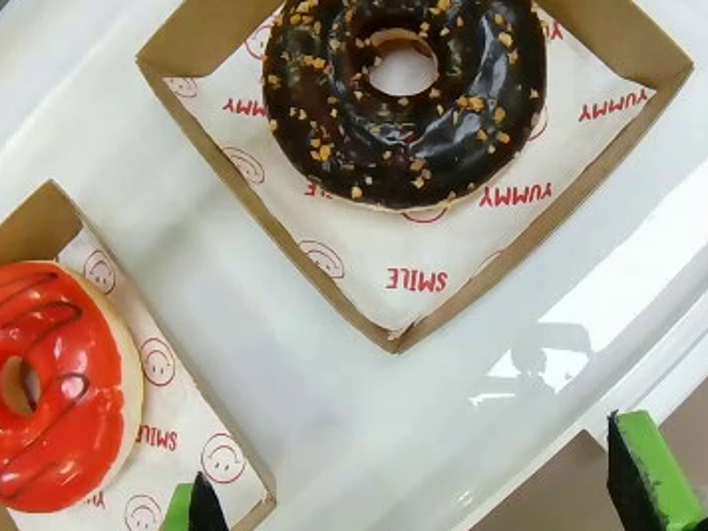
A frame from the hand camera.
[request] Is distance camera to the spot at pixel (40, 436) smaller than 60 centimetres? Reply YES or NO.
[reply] YES
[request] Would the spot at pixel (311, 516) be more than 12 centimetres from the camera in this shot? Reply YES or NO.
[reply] YES
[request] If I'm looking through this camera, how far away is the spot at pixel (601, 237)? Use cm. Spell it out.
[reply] Twenty-five centimetres
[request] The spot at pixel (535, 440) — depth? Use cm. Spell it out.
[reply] Twenty-four centimetres
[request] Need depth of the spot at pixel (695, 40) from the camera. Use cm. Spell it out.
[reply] Twenty-five centimetres
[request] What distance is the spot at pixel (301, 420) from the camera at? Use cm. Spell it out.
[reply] Twenty-five centimetres
